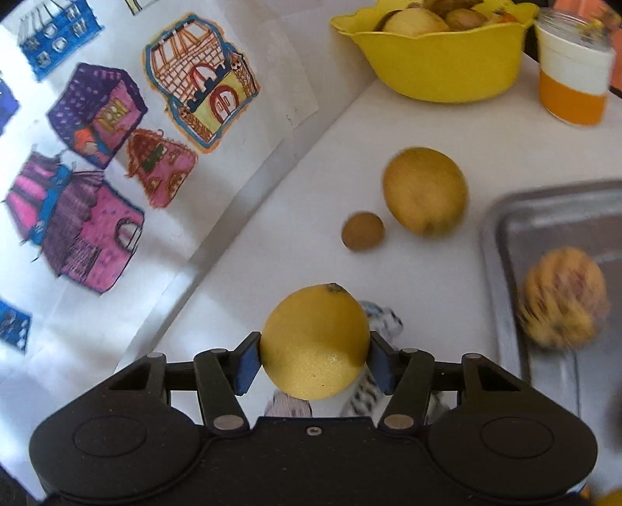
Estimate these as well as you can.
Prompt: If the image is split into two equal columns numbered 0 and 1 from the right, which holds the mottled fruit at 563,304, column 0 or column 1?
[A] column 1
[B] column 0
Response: B

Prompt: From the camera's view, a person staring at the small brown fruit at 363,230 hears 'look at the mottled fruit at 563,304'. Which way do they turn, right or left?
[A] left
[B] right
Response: B

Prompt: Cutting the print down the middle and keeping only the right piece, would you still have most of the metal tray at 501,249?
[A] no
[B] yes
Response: B

